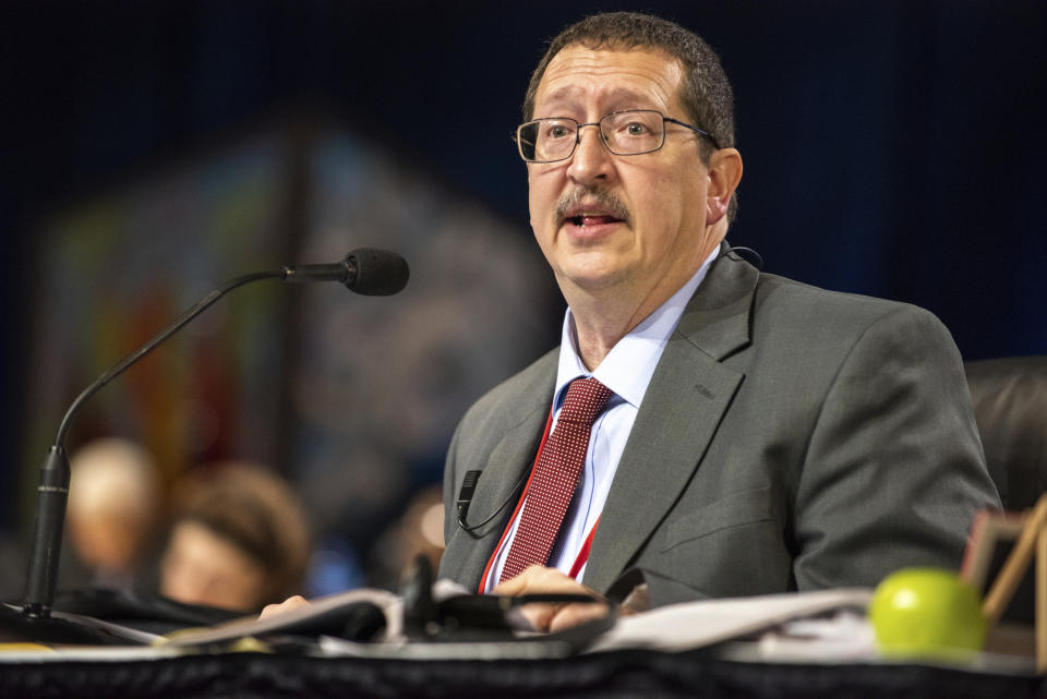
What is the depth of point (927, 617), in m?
2.930
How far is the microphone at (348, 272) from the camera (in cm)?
371.8
